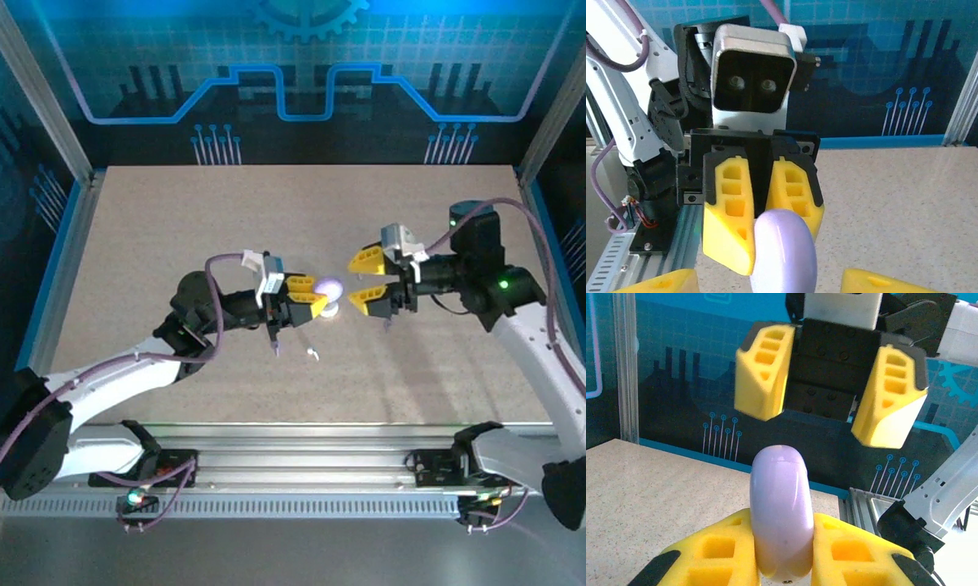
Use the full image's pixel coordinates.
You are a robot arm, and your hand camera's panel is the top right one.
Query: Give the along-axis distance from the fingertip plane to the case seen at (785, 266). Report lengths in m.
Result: I'd say 0.016 meters.
